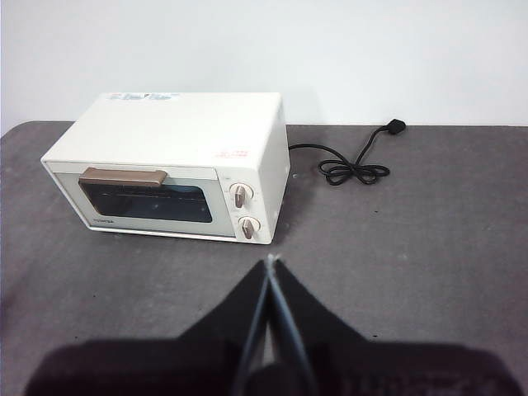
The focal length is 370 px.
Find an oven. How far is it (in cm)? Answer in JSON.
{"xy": [169, 165], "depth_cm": 54.3}
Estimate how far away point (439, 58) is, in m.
0.778
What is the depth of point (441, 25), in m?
0.730
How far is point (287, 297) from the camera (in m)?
0.098
